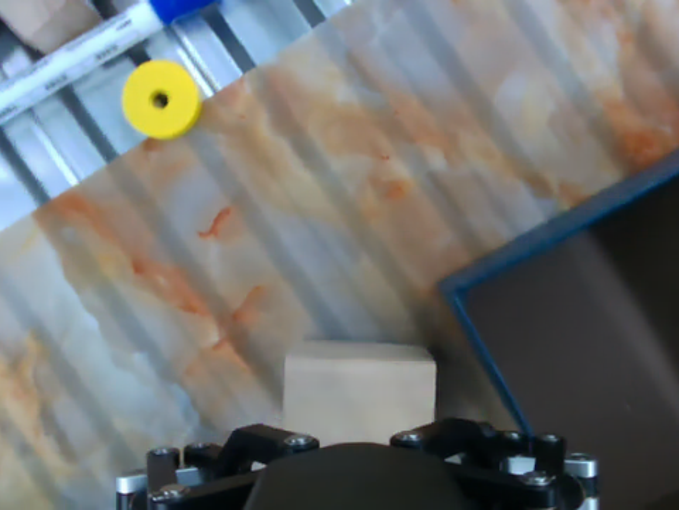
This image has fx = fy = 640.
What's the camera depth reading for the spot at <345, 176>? 307 mm.
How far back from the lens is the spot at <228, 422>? 314 mm.
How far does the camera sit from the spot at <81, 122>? 316 mm.
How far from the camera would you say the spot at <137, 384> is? 316 mm.
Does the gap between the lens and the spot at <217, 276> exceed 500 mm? No.
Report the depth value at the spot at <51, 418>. 319 mm.
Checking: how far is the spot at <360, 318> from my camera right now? 309 mm.
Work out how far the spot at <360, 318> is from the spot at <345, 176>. 69 mm.
